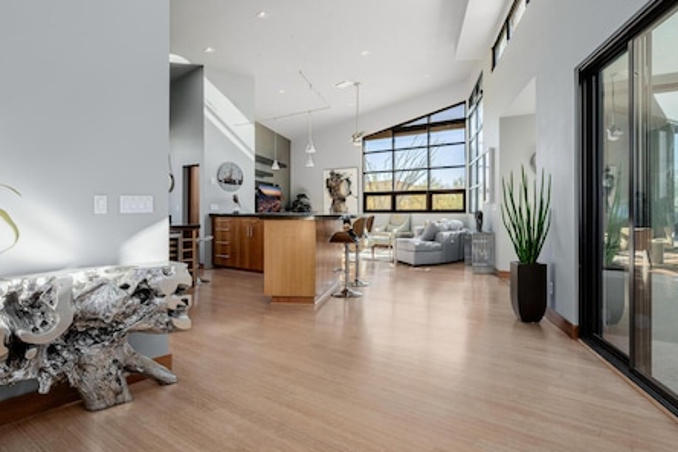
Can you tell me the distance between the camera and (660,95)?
7.37ft

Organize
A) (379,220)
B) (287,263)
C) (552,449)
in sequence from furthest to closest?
(379,220) → (287,263) → (552,449)

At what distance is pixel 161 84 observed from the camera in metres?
2.75

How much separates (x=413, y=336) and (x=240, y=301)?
7.61 feet

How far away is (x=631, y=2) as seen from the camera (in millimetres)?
2363

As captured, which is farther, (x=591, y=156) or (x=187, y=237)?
(x=187, y=237)

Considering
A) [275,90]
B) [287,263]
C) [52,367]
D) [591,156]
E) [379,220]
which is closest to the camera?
[52,367]

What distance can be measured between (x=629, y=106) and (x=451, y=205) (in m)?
7.90

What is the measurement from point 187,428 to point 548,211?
11.4 ft

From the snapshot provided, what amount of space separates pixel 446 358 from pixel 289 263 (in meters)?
2.30

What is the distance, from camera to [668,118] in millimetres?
2168

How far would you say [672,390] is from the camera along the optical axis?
84.2 inches

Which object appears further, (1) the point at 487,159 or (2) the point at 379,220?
(2) the point at 379,220

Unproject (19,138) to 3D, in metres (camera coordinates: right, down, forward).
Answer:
(-1.59, -0.44, 2.27)

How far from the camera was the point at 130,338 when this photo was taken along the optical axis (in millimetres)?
2784

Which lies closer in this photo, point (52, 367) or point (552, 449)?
point (552, 449)

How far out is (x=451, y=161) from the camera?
412 inches

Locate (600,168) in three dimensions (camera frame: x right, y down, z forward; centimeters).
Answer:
(197, -43, 305)

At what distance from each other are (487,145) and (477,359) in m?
5.00

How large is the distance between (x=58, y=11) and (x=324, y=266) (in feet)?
11.6

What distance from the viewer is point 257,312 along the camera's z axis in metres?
4.51

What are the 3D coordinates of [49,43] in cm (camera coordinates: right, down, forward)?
(-151, -96, 235)

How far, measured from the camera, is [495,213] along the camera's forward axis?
688 centimetres
